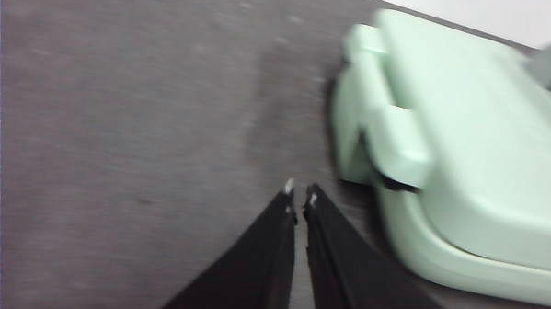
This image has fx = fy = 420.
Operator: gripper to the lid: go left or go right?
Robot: right
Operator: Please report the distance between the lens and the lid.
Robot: 21.3 centimetres
